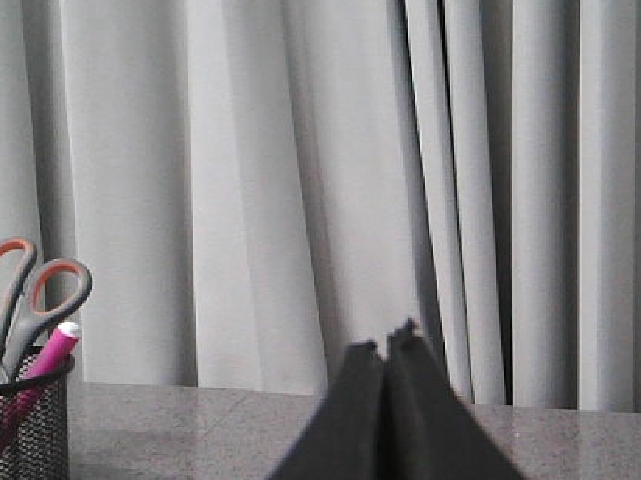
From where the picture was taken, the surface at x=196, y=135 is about 73 cm away.
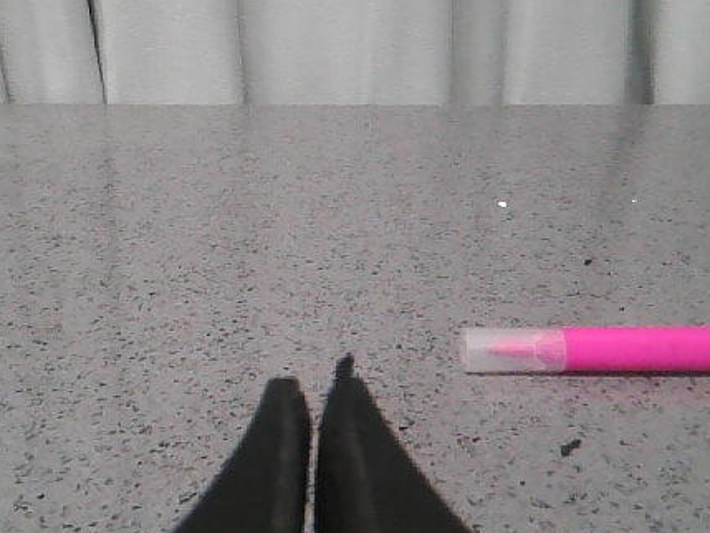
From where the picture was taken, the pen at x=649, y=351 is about 29 cm away.
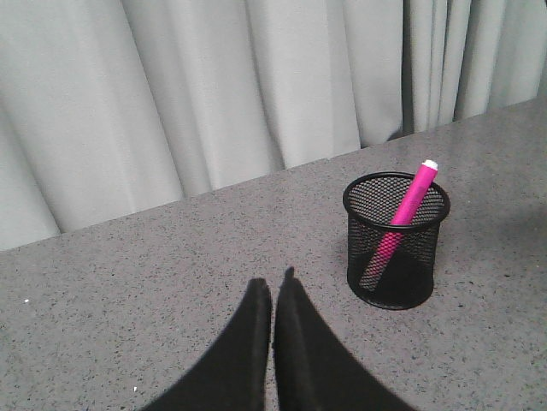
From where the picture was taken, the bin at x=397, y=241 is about 34 cm away.
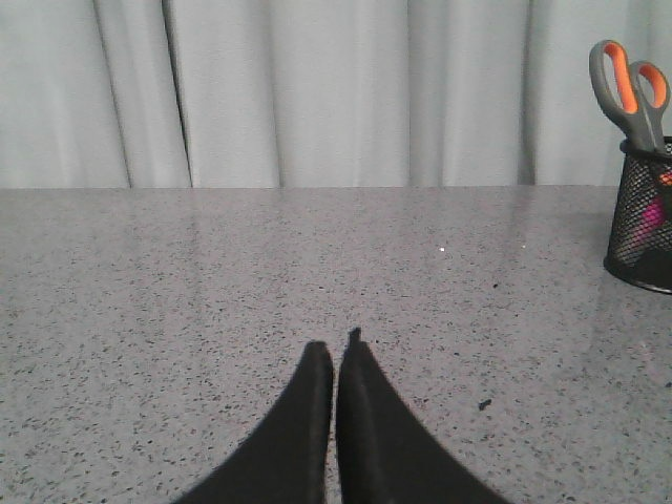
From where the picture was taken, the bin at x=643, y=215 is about 36 cm away.
